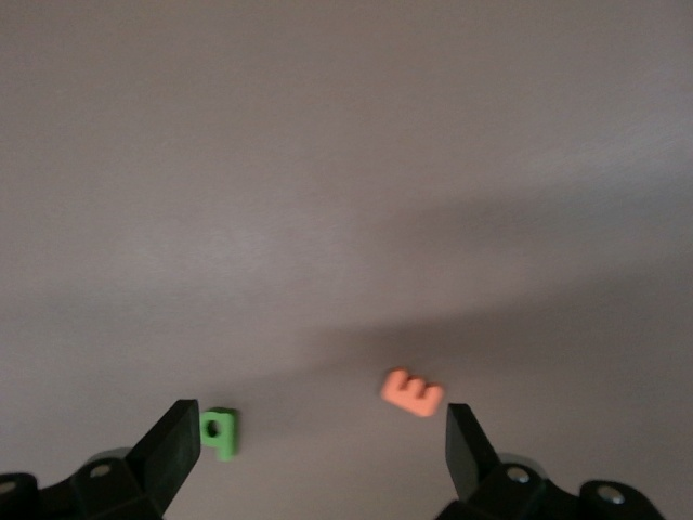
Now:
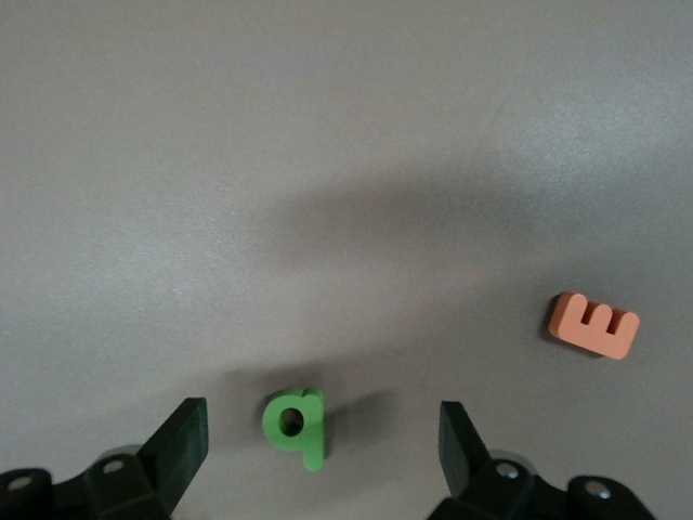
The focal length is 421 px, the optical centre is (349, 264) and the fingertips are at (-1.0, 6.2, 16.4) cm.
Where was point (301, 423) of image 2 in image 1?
[222, 430]
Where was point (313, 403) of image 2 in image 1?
[229, 419]
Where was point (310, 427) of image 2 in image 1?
[226, 433]
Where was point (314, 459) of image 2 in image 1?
[226, 454]
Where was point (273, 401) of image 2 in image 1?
[203, 414]
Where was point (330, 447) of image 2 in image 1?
[239, 448]
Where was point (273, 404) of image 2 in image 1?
[203, 415]
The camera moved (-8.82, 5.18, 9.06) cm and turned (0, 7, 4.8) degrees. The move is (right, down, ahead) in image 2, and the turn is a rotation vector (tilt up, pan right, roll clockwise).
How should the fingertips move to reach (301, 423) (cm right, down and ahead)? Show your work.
Same point in image 1: (222, 430)
Lens distortion: small
Corrected for the turn = (222, 430) rotated by (0, -7, -4.8) degrees = (179, 450)
Shift in x = 179 - 301 = -122 px
Pixels from centre = 179 - 349 = -170 px
Depth = (focal length * move right - pixels from centre * move ahead) / shift = (421 * (-8.82) - (-170) * 9.06) / (-122) = (-3713.22 - (-1540.2)) / (-122) = -2173.02 / (-122) = 17.8 cm
Right of the camera = (x - centre x) * depth / focal length = (301 - 349) * 17.8 / 421 = -2.0 cm
Down from the camera = (y - centre y) * depth / focal length = (423 - 264) * 17.8 / 421 = 6.7 cm
Offset = (right, down, depth) - fingertips = (-2.0, 6.7, 17.8) - (-1.0, 6.2, 16.4) = (-1.0, 0.5, 1.4) cm
Is that point where the fingertips would close? maybe
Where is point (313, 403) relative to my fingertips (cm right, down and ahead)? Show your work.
Same point in image 1: (229, 419)
Lens distortion: small
Corrected for the turn = (229, 419) rotated by (0, -7, -4.8) degrees = (185, 438)
Shift in x = 185 - 313 = -128 px
Pixels from centre = 185 - 349 = -164 px
Depth = (focal length * move right - pixels from centre * move ahead) / shift = (421 * (-8.82) - (-164) * 9.06) / (-128) = (-3713.22 - (-1485.84)) / (-128) = -2227.38 / (-128) = 17.4 cm
Right of the camera = (x - centre x) * depth / focal length = (313 - 349) * 17.4 / 421 = -1.5 cm
Down from the camera = (y - centre y) * depth / focal length = (403 - 264) * 17.4 / 421 = 5.7 cm
Offset = (right, down, depth) - fingertips = (-1.5, 5.7, 17.4) - (-1.0, 6.2, 16.4) = (-0.5, -0.5, 1.0) cm
Is that point where the fingertips would close? maybe
